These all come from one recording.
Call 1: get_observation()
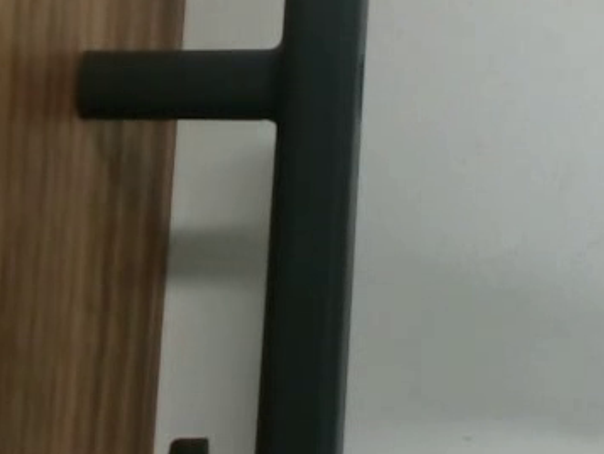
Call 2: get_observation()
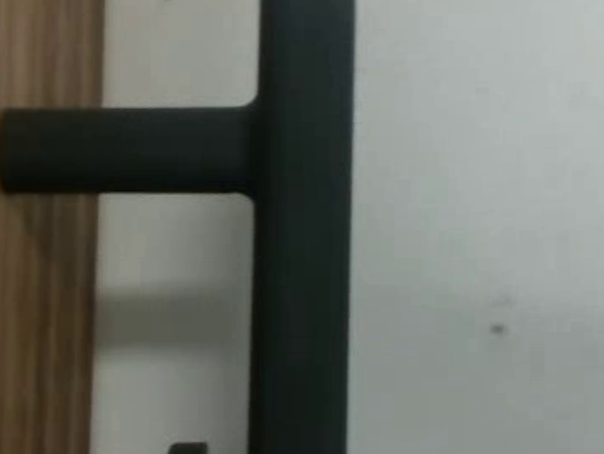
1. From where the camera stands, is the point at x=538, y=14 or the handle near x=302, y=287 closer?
handle near x=302, y=287
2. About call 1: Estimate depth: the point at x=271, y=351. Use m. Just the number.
0.189
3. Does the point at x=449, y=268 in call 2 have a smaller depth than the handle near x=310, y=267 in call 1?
nope
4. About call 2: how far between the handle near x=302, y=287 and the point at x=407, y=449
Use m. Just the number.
0.090
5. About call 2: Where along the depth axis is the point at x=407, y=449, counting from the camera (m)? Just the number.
0.215
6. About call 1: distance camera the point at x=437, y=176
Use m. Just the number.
0.256
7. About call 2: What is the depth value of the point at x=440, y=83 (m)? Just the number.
0.225
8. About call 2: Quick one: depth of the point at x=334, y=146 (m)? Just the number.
0.139
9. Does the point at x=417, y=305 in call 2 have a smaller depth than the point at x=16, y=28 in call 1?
nope
